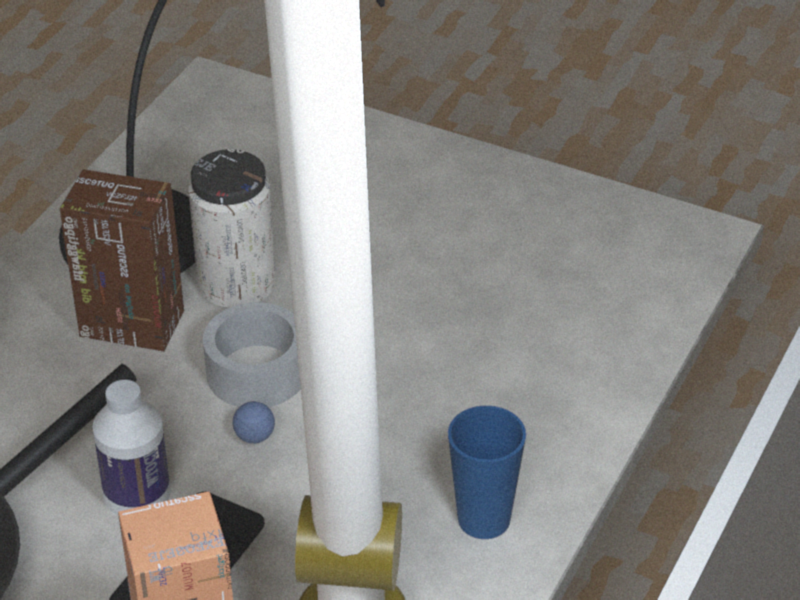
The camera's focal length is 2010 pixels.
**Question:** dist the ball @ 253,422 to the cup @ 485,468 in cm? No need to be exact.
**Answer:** 25 cm.

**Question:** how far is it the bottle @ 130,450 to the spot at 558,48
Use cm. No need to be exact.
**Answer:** 223 cm.

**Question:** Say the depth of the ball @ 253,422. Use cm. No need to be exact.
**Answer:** 187 cm.

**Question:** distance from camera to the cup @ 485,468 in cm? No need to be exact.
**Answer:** 173 cm.

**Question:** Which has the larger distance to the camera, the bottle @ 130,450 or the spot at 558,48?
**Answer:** The spot at 558,48.

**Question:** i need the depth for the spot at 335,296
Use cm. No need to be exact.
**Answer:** 137 cm.

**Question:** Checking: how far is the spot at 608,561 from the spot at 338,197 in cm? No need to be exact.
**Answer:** 170 cm.

